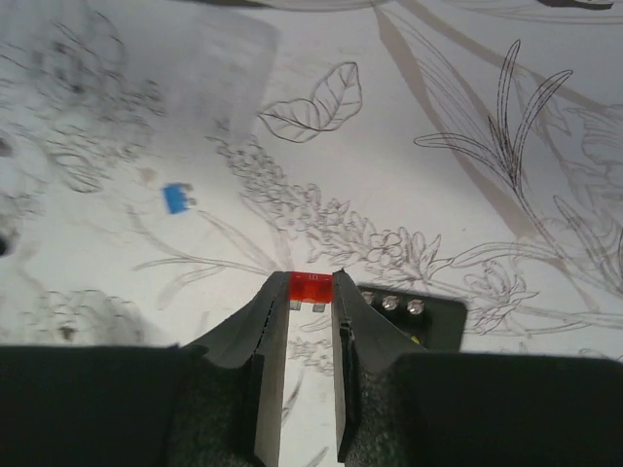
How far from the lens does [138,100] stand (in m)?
0.25

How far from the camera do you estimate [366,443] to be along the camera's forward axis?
0.198 ft

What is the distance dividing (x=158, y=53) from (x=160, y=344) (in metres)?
0.21

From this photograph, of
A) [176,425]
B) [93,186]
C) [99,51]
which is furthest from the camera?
[93,186]

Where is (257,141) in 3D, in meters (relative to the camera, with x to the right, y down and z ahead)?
(-0.036, -0.059, 0.240)

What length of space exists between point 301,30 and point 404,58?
0.06 metres

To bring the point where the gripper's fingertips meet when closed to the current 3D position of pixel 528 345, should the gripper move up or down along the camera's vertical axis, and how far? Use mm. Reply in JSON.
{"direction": "down", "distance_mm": 48}

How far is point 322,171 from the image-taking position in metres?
0.23

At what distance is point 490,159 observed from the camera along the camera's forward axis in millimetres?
212

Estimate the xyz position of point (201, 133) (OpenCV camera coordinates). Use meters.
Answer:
(-0.073, -0.066, 0.248)

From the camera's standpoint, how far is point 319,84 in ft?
0.74

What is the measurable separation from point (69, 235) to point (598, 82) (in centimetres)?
35.4

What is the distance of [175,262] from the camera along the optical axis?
0.27 metres

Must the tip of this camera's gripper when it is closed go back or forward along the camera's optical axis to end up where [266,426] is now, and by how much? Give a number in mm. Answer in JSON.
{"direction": "back", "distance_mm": 77}

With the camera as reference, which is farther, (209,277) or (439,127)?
(209,277)

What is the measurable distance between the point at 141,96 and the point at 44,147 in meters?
0.09

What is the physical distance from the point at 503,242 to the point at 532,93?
82mm

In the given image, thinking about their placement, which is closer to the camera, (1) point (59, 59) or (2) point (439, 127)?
(2) point (439, 127)

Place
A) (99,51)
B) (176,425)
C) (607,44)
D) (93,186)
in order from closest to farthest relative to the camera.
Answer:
(176,425), (607,44), (99,51), (93,186)

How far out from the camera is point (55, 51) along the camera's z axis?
10.22 inches

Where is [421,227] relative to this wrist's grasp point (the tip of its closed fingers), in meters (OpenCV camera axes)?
(0.070, -0.023, 0.079)

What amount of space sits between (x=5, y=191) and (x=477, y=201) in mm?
342

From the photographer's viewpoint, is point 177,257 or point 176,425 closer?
point 176,425

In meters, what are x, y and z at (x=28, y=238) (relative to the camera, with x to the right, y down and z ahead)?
(-0.225, 0.002, 0.298)

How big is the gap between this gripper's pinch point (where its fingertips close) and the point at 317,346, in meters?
0.12

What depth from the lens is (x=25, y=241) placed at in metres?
0.30

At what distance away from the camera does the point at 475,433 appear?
1.19 inches
